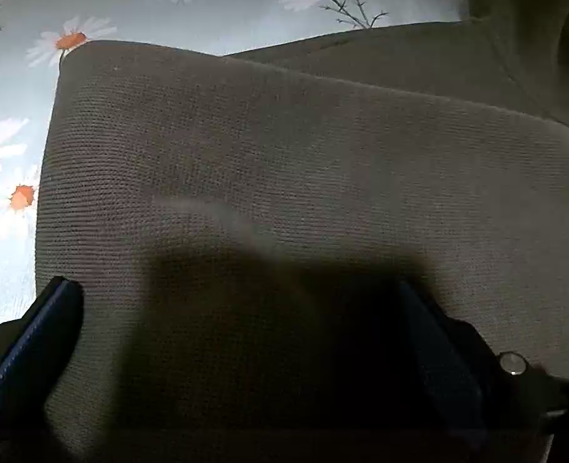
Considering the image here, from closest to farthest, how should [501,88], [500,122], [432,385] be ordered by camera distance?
1. [432,385]
2. [500,122]
3. [501,88]

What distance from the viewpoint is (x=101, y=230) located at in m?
0.102

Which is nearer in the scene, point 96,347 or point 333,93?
point 96,347

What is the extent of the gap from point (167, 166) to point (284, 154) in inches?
1.44

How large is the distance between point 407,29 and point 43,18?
0.774 feet

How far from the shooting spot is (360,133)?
127mm

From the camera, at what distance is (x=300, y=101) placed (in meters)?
0.125

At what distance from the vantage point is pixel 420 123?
132 millimetres

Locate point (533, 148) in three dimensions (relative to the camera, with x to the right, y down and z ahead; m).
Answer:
(0.108, -0.031, 0.137)

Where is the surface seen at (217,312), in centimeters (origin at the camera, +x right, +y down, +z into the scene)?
(-1.8, 2.2, 10.1)

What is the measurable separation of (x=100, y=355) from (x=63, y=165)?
5.9 centimetres

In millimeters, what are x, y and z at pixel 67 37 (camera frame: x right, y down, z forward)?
(-132, -117, 187)

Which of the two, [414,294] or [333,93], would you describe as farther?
[333,93]

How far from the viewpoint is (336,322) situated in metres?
0.110

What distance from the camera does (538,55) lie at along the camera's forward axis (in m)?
0.181

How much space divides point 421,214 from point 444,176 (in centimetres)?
1.8

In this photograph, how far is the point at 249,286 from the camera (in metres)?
0.106

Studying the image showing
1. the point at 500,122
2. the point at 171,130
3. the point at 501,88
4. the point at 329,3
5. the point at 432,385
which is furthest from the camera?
the point at 329,3

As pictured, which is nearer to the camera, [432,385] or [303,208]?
[432,385]

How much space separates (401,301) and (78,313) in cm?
8.9

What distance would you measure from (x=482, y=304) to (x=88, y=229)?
4.98 inches

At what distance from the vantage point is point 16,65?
17.3 centimetres

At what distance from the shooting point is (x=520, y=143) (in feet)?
0.447
